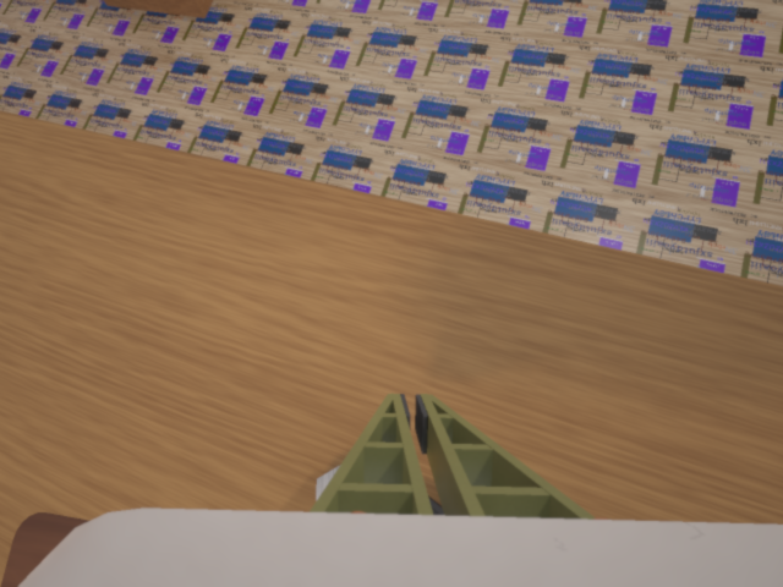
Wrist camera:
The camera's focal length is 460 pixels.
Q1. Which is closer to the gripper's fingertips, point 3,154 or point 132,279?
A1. Point 132,279.

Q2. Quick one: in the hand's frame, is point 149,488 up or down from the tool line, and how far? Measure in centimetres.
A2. Down: 4.8cm.

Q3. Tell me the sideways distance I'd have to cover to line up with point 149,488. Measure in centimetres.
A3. Left: 10.3cm.

